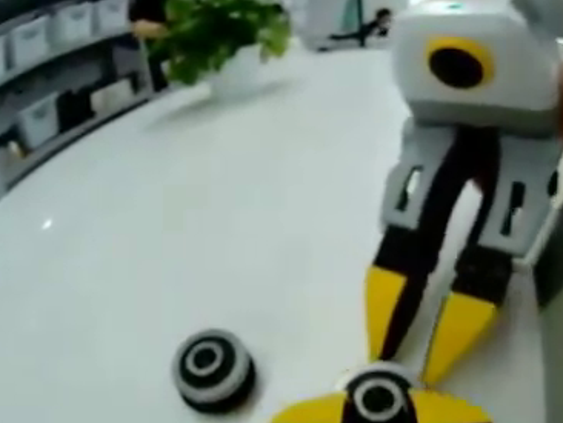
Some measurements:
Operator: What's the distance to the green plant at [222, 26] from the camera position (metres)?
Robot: 0.647 metres.
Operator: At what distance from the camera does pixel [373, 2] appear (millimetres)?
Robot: 3937 millimetres.
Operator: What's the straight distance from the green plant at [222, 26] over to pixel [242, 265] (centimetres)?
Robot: 62.3 centimetres.
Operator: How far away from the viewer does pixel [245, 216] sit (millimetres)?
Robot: 289 millimetres.
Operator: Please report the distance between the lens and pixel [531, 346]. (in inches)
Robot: 4.8 inches.
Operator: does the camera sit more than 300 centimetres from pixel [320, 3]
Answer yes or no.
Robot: Yes.
